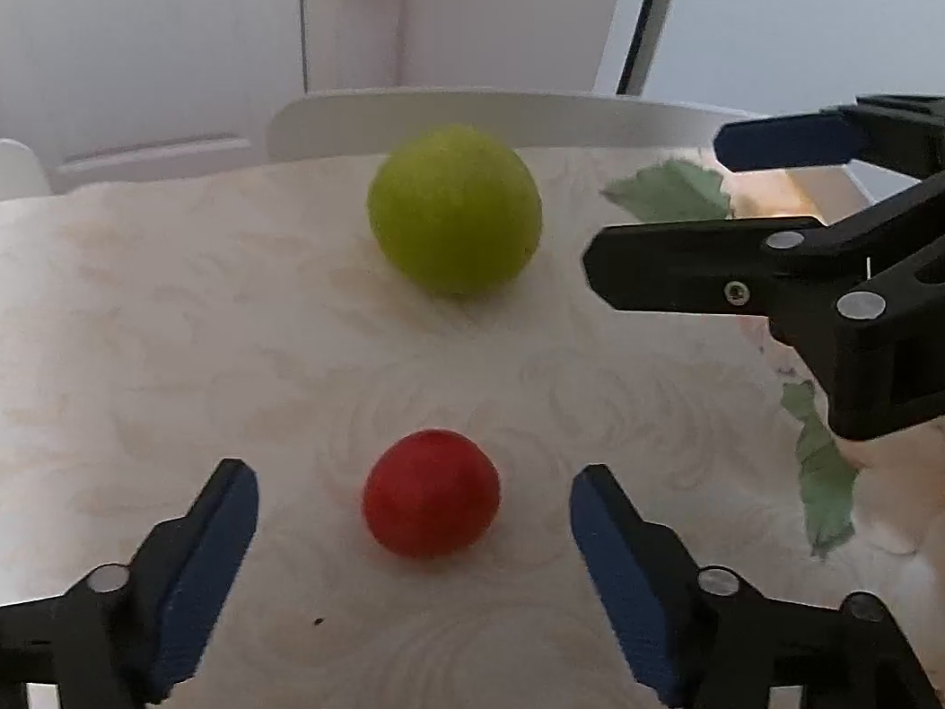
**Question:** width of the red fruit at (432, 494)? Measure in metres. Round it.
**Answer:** 0.03m.

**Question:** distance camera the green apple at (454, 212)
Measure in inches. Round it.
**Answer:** 6in.

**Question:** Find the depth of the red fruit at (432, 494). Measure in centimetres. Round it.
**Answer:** 12cm.

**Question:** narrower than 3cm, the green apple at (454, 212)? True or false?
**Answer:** False.

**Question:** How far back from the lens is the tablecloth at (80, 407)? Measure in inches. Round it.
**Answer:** 6in.

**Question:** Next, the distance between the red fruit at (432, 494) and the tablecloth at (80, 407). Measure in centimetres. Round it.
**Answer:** 11cm.

